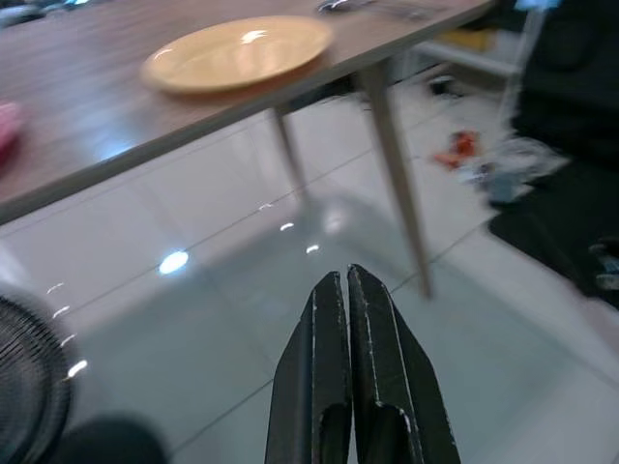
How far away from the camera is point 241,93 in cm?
38.1

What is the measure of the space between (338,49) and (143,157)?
0.796 ft

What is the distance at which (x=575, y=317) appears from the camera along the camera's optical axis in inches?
35.19

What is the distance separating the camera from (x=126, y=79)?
457 millimetres

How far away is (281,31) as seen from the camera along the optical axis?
18.64 inches

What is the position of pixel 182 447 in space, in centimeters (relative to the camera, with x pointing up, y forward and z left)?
(-44.3, 78.7, 26.5)

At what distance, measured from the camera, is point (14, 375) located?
0.48 m

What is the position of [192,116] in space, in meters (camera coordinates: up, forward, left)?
(0.104, 0.365, 0.112)

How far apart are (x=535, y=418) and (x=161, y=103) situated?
0.86 meters

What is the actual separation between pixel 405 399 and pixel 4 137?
0.42 metres

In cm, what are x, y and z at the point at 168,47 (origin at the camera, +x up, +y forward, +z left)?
(21.4, 46.6, 17.2)

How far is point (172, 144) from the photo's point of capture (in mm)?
353

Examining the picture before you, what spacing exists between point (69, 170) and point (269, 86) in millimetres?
193

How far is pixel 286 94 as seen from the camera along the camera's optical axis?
0.39 meters

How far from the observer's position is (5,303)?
1.571ft

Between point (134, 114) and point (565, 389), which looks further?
point (565, 389)

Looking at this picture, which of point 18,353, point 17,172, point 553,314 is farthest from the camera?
point 553,314

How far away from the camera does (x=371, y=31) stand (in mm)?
467

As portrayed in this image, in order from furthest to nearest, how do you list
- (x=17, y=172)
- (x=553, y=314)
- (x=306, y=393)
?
(x=553, y=314), (x=17, y=172), (x=306, y=393)

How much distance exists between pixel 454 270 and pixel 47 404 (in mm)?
889

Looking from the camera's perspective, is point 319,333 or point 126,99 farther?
point 126,99

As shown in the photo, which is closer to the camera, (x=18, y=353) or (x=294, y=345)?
(x=294, y=345)
